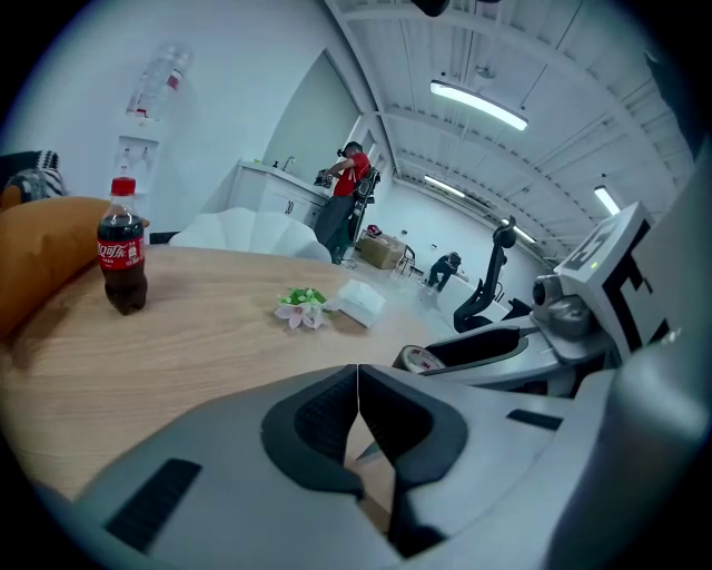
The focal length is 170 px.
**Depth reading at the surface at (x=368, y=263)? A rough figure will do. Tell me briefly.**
Its depth is about 3.4m.

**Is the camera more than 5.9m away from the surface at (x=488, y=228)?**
No.

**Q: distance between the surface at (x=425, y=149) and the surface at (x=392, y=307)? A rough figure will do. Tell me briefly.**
Roughly 4.3m.

